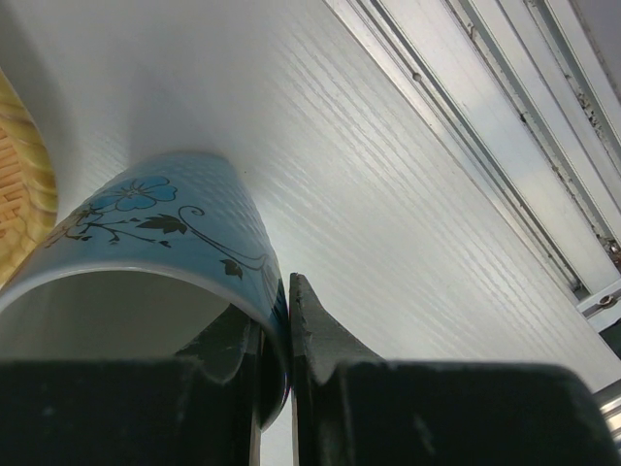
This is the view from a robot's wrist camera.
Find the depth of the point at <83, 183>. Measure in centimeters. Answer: 18.5 centimeters
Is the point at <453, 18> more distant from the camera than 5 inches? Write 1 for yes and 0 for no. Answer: 1
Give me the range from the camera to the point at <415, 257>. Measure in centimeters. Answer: 23.5 centimeters
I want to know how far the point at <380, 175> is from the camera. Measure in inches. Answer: 8.1 inches
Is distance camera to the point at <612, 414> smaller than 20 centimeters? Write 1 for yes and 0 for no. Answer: 0
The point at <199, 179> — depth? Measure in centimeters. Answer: 14.2 centimeters
